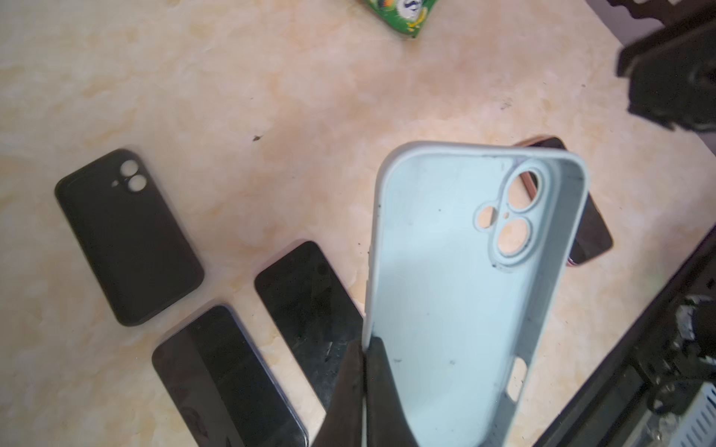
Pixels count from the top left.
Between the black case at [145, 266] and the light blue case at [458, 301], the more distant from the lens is the black case.
